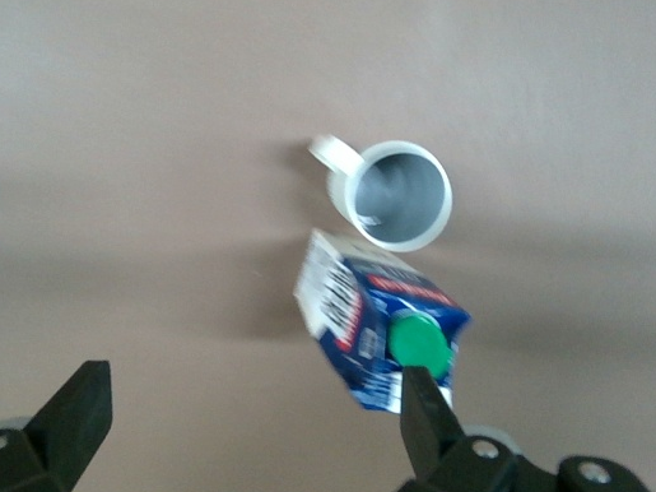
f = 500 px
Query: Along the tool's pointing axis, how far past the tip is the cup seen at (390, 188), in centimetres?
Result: Around 31.6 cm to go.
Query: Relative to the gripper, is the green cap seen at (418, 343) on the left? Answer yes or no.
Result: no
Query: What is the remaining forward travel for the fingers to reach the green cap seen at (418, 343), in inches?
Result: 3.6 in.
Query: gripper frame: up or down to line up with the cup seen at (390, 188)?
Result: It's up.
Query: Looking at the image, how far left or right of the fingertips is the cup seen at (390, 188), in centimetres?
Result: 10.8 cm right, roughly.
